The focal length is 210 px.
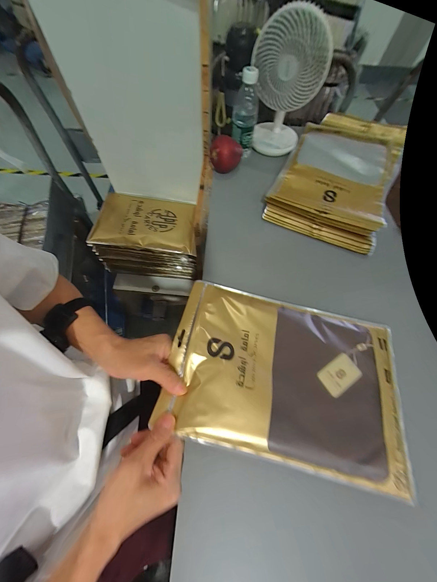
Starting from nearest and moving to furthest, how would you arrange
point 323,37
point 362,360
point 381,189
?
point 362,360 → point 323,37 → point 381,189

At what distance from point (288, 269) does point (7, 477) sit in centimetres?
51.1

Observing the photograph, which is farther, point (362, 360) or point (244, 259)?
point (244, 259)

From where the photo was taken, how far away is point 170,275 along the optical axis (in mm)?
823

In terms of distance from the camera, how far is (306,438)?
0.294 meters

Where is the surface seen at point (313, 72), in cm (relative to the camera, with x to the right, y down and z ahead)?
(20.3, -47.0, 44.8)

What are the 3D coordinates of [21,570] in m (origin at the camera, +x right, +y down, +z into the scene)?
(-0.196, 0.279, 0.211)

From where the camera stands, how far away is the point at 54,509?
0.842 ft

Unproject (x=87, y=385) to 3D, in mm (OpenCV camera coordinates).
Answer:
(-204, 146, 327)

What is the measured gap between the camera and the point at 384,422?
12.10 inches

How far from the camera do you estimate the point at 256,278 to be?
514 mm

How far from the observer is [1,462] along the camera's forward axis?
0.187 m

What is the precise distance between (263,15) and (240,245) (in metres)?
0.641

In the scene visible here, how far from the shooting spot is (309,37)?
1.357 feet

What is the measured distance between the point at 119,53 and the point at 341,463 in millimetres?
755

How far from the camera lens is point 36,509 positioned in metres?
0.249

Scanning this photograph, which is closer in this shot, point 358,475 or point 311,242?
point 358,475

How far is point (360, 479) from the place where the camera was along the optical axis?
277 mm

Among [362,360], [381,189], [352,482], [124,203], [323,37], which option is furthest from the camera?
[124,203]

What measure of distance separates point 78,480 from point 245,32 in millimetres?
877

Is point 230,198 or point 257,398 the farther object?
point 230,198

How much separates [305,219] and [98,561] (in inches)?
23.33

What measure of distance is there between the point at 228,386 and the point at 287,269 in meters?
0.304
